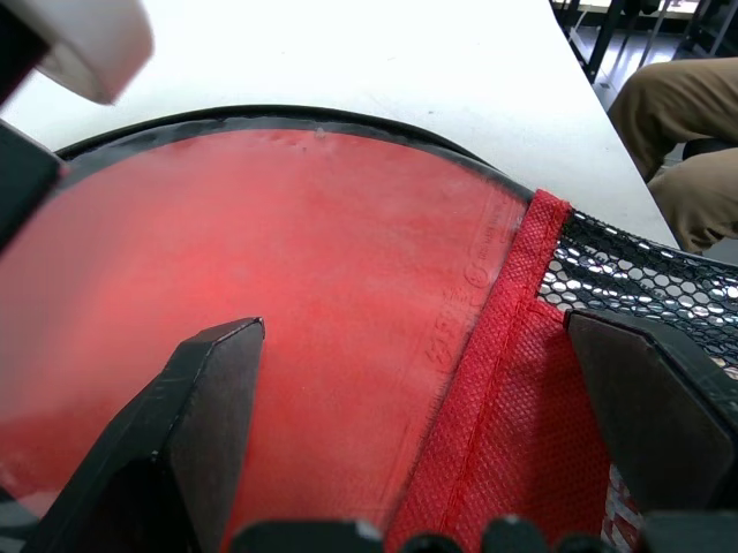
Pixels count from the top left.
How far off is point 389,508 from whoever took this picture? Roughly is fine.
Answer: 3 in
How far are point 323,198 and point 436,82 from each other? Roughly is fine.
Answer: 6 in
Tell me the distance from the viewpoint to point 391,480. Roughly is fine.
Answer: 4 in
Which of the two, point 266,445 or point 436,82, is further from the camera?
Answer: Point 436,82
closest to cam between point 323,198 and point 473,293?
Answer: Point 473,293
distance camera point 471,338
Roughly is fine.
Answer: 4 in
